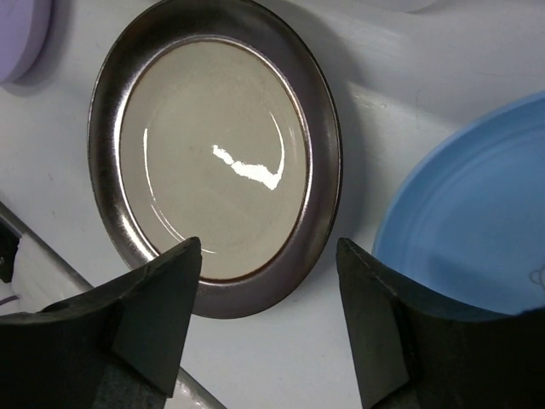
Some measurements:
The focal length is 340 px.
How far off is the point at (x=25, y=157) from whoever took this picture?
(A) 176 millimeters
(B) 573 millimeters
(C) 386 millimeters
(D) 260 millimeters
C

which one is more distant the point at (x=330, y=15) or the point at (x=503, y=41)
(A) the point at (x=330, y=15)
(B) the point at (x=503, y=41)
A

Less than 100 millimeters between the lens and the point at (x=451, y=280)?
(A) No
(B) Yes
A

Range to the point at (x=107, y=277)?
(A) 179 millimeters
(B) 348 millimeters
B

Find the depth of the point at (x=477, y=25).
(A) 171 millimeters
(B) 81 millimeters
A

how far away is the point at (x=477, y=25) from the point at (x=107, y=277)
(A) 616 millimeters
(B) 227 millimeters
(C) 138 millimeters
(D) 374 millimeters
D

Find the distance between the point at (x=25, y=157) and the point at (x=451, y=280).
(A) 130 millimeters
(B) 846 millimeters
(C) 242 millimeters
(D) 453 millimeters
D

